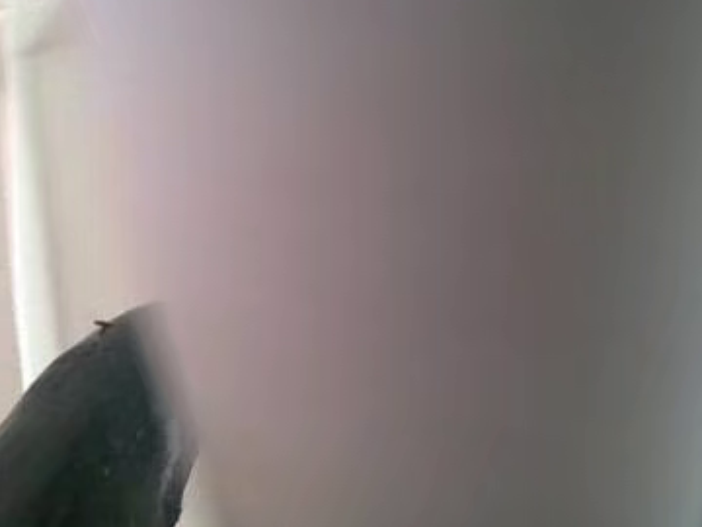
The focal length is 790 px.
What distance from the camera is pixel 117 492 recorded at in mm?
72

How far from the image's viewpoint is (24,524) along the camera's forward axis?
0.205 ft

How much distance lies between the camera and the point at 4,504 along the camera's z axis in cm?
6.3

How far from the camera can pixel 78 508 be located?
6.2cm

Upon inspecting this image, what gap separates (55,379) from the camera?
0.07 metres
